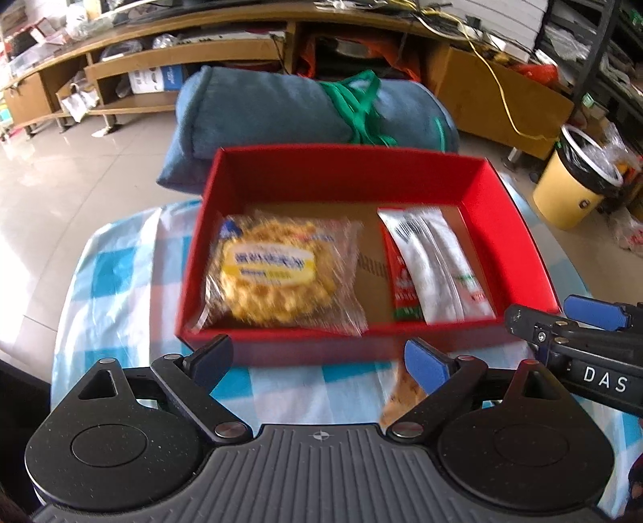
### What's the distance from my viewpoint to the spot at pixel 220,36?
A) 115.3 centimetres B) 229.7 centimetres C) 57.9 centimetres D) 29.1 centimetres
C

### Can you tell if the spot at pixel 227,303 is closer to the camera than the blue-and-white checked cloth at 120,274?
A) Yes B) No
A

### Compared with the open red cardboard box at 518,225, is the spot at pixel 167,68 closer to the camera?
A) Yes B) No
B

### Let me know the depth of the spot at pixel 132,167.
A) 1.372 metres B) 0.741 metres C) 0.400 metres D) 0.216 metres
B

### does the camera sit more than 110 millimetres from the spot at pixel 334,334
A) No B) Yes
B

